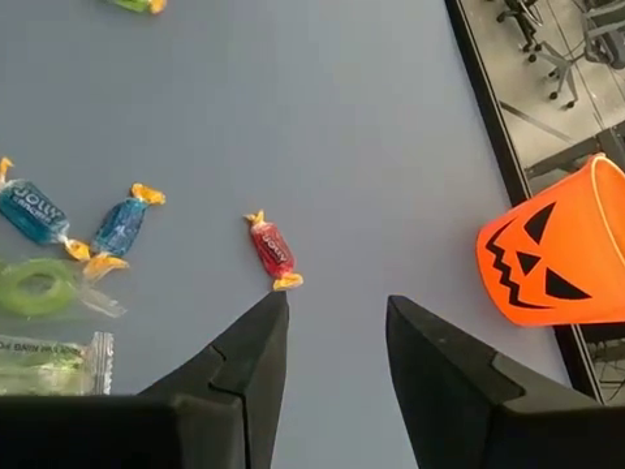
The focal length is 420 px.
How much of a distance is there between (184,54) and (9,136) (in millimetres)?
126

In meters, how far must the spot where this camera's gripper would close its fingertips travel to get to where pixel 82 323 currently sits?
0.13

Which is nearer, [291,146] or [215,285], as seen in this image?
[215,285]

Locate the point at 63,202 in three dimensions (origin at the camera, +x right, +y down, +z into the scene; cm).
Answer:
(-12.0, -1.5, 19.8)

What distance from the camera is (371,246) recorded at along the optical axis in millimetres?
325

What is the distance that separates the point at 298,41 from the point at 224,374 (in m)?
0.35

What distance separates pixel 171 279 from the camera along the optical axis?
0.715 feet

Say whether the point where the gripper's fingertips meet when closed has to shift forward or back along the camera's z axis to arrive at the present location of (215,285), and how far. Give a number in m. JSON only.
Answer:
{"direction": "forward", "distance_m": 0.123}

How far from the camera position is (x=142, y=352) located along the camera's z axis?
0.20m

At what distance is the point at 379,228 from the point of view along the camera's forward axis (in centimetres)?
33.8

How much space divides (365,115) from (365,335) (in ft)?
0.66

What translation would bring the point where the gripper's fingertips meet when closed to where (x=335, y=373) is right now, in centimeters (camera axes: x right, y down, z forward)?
(0.7, 6.7, 15.1)

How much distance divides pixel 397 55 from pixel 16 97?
1.223 feet

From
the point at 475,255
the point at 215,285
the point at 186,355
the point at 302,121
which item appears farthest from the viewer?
the point at 475,255

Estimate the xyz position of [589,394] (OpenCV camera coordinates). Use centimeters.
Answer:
(28.3, 16.3, 43.3)

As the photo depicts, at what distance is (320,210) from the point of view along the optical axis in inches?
12.00

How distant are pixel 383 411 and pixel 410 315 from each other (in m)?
0.21

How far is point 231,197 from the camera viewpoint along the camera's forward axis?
26.0 cm

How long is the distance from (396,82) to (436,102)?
0.221 feet

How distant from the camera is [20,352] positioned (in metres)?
0.16

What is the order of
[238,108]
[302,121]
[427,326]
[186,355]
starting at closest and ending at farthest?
[427,326] < [186,355] < [238,108] < [302,121]

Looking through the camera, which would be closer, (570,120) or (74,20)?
(74,20)

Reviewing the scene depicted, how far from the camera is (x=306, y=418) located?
0.24 metres

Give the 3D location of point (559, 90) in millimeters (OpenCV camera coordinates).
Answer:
(2329, -1358, 4009)

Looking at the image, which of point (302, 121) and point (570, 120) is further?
point (570, 120)

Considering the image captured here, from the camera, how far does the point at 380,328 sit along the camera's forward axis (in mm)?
299

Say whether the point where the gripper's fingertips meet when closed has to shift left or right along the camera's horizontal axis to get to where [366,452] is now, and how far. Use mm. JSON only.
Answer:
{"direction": "right", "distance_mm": 25}
